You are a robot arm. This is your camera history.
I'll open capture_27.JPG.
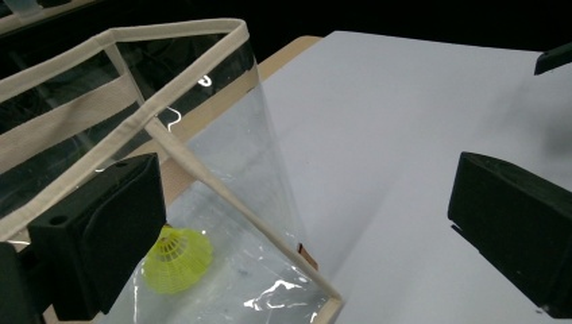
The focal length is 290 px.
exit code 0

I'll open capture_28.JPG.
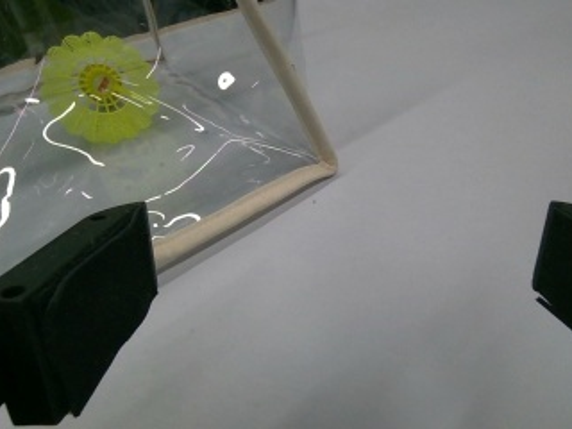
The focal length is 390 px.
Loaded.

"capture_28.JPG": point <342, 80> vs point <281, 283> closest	Point <281, 283>
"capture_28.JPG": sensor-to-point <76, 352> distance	6.5 cm
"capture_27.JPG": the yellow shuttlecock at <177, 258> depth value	28.6 cm
